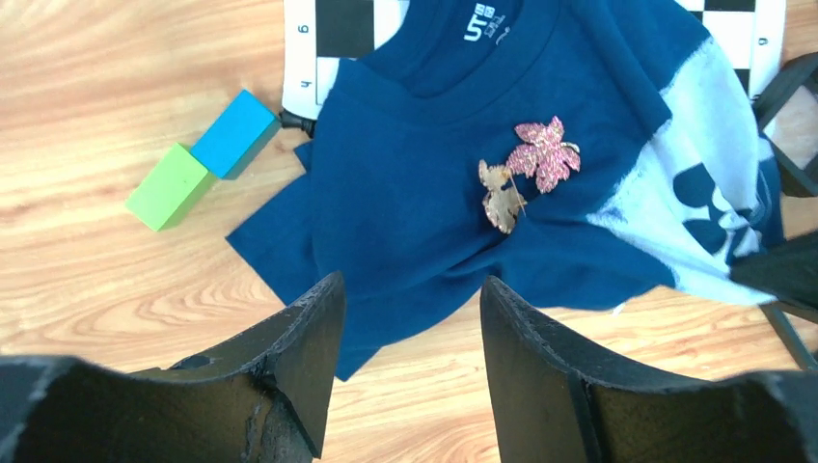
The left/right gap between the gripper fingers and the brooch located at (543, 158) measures 0.075 meters right.
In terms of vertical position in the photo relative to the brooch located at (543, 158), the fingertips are further down.
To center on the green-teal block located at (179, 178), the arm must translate left.
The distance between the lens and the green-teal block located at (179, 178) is 0.246 meters.
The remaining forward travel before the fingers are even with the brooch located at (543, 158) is 0.108 meters.
